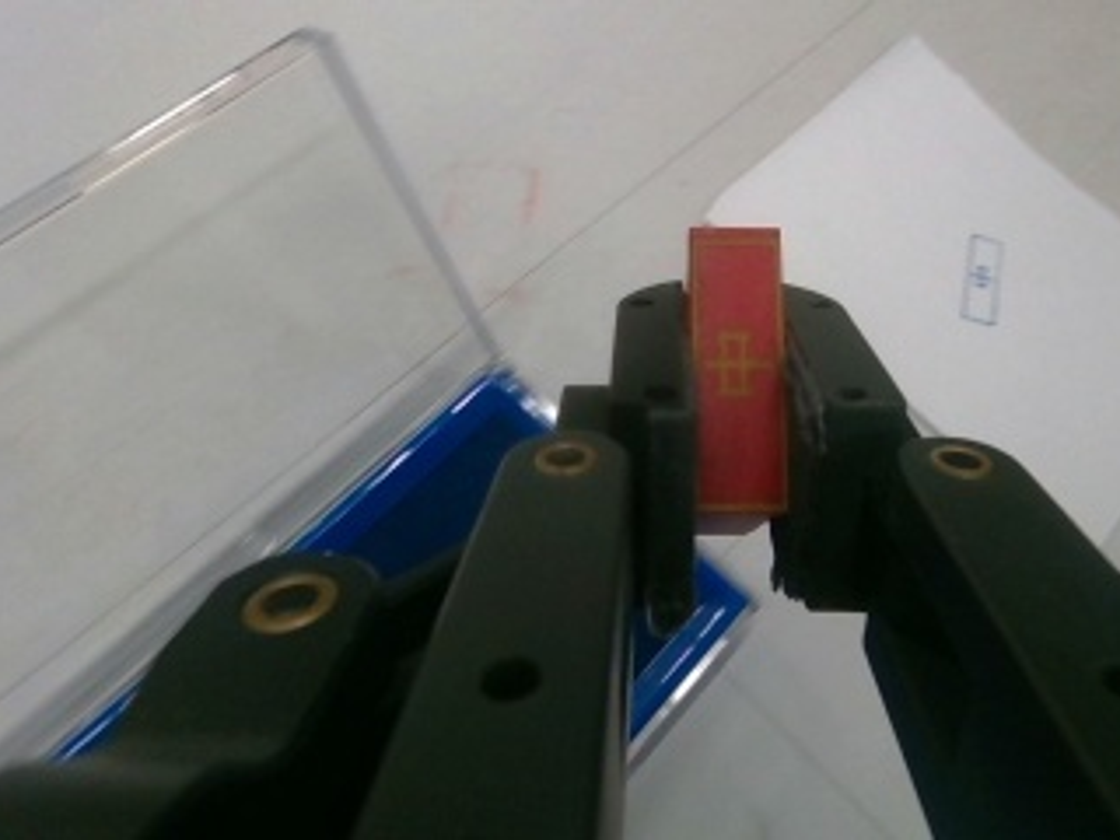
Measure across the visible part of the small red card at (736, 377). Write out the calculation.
Real span: about 3.8 cm
Endpoints: (736, 229), (736, 512)
Apparent span = 512 - 229 = 283 px
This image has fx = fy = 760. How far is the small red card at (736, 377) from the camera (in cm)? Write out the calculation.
Distance = focal length * real span / apparent span = 760 * 3.8 / 283 = 10.2 cm
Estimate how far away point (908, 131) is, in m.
0.244
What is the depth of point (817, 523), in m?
0.088
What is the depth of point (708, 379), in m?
0.101
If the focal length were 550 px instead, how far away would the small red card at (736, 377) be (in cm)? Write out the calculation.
Distance = focal length * real span / apparent span = 550 * 3.8 / 283 = 7.4 cm
